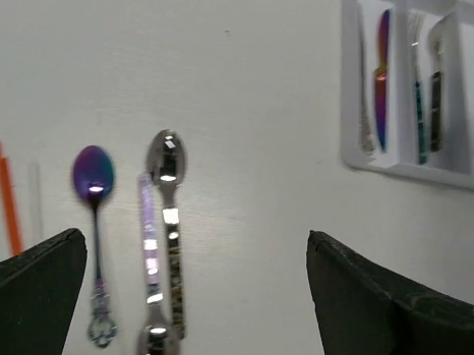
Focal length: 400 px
Prompt: The tray at (440, 173) sits on which side of the fingers, left or right? Tell me briefly.
Response: Should be right.

Prompt: From the tips of the fingers, how far forward along the approach axis is the orange chopstick at (6, 195)? In cm, please. Tell me briefly.
Response: It's 16.3cm.

Prompt: Does the end effector have to travel left to line up with the orange chopstick at (6, 195)?
Response: yes

Prompt: How far to go forward till I'm level with the tray at (440, 173)? In cm, please. Tell me briefly.
Response: 24.5cm or so.

